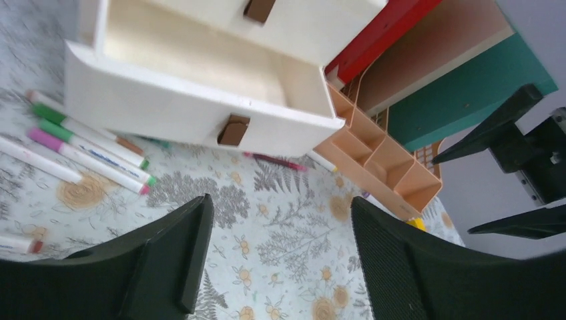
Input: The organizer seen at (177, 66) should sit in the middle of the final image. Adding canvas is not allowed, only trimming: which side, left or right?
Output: right
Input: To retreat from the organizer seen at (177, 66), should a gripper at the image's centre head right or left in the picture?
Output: right
